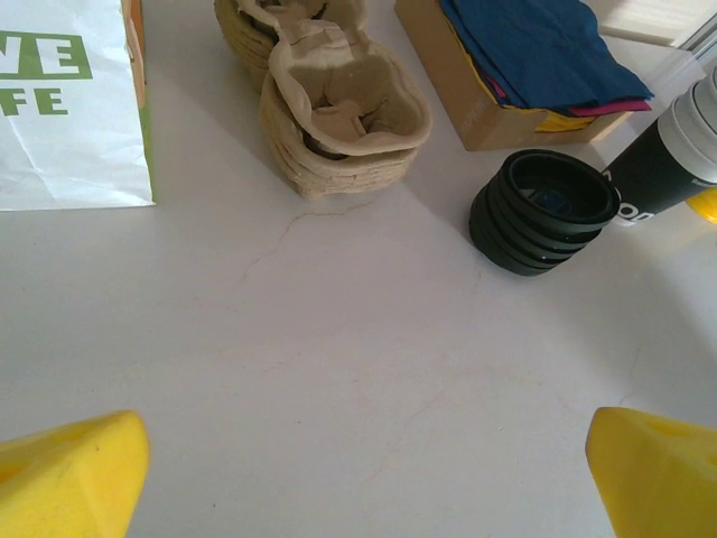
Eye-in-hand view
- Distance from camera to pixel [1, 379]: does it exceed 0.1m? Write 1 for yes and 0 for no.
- 1
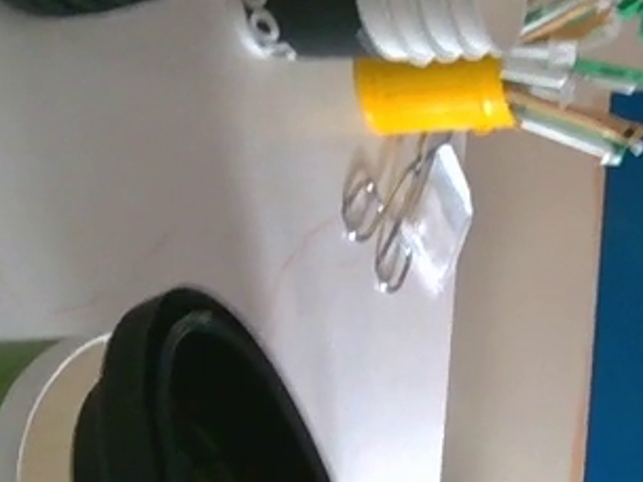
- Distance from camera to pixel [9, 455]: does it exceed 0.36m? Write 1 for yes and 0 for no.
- 0
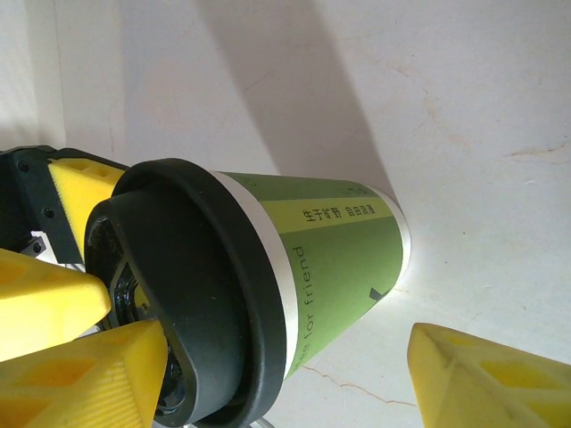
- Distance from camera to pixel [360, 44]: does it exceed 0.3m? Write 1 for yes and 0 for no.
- 0
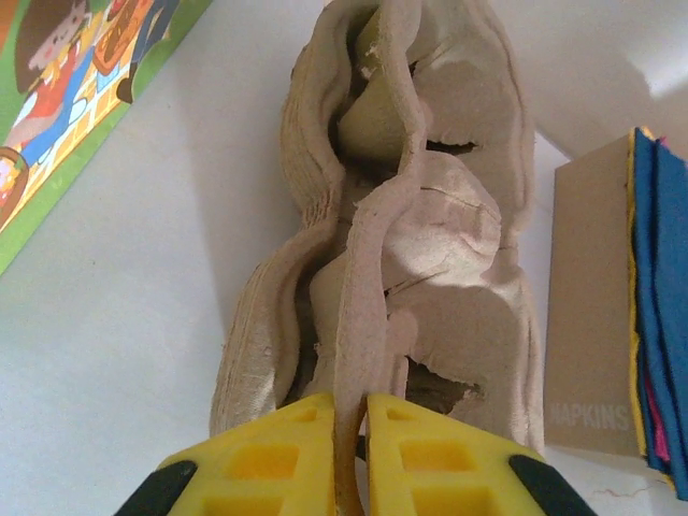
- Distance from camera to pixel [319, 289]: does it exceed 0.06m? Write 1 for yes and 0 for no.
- 1
